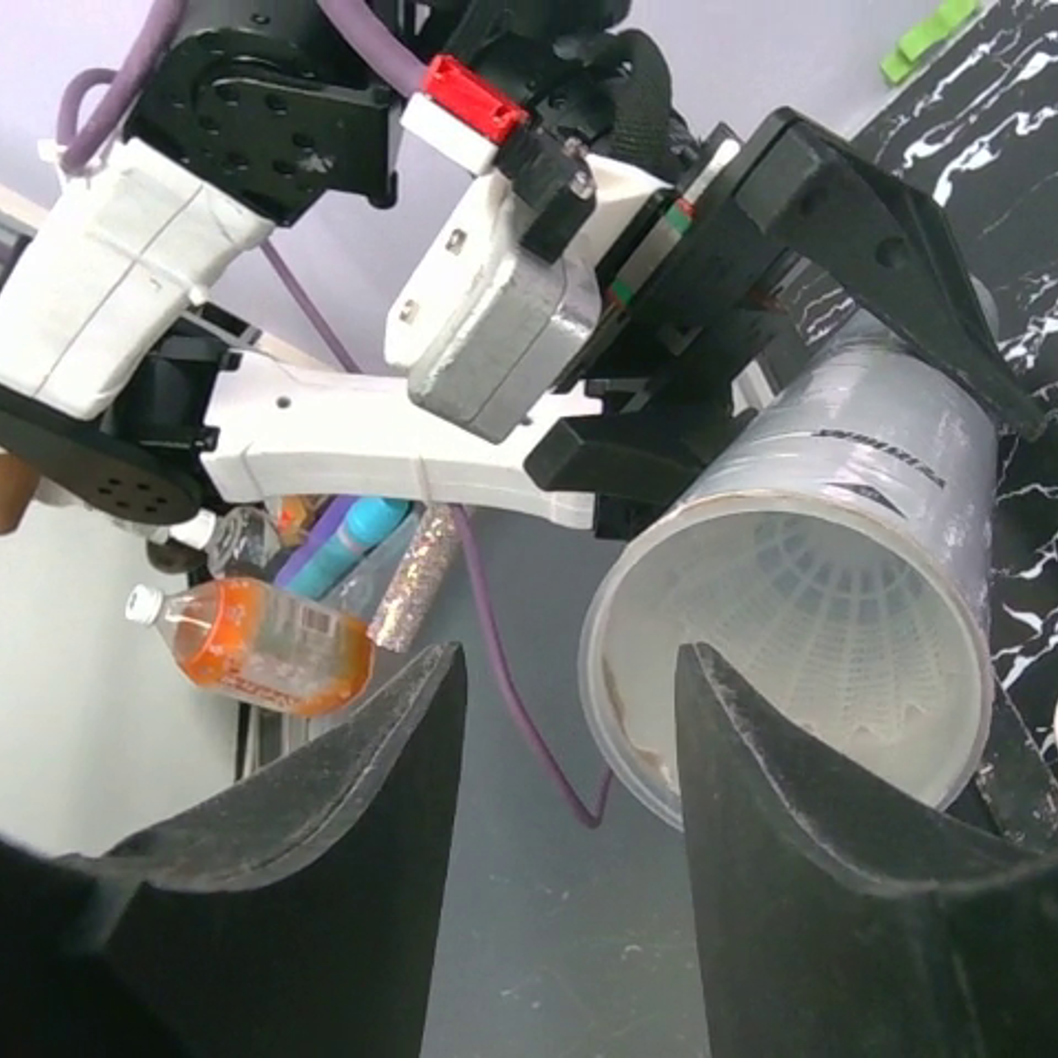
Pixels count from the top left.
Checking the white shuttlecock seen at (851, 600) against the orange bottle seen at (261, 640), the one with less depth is the white shuttlecock.
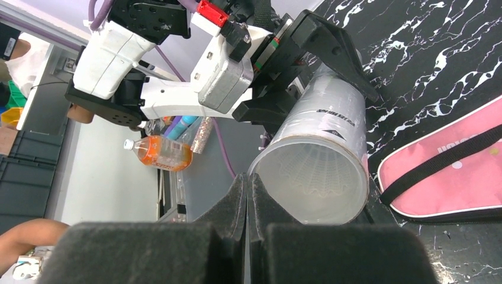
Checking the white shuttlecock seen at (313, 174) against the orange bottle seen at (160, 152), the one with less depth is the white shuttlecock.
